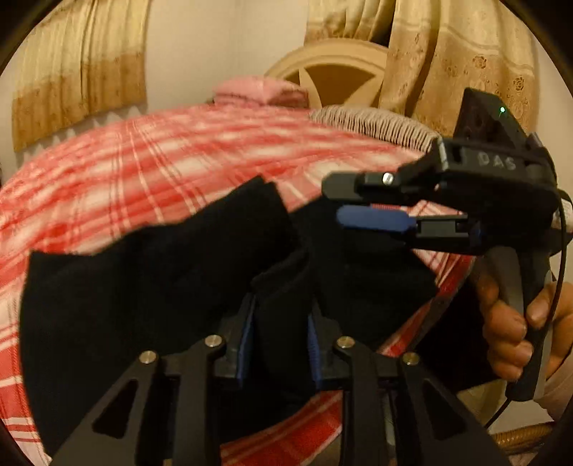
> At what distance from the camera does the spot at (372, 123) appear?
64.9 cm
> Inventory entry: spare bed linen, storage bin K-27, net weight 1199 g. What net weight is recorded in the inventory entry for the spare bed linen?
The recorded net weight is 1199 g.
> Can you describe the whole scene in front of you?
A bed with a red-and-white plaid cover fills much of the view, with black fabric that looks like clothing spread across it. A person's hand holds a black gripper on the right. Pillows, a curved headboard and light-coloured curtains are in the background.
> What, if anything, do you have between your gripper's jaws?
Nothing that can be seen
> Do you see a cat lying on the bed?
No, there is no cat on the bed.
